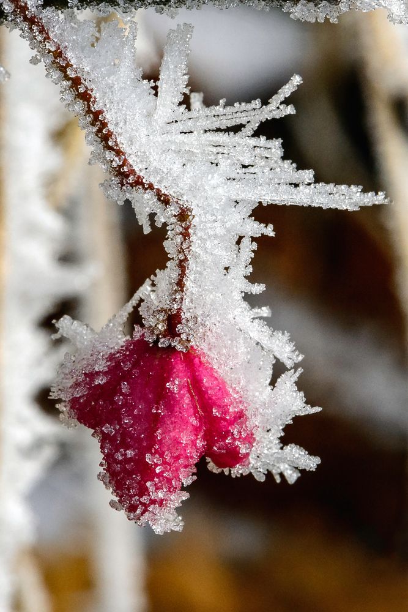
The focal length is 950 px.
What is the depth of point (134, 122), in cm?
6.0
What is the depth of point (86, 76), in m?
0.059
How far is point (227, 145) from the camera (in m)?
0.062
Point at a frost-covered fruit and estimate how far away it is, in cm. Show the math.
Pixel: (159, 425)
Opposite edges: (134, 340), (180, 524)
Size in pixels = sqrt((180 - 134)^2 + (524 - 340)^2) = 190 px
True size ≈ 1.3 cm
Distance = focal length * true size / size in pixels = 950 * 1.3 / 190 = 6.5 cm
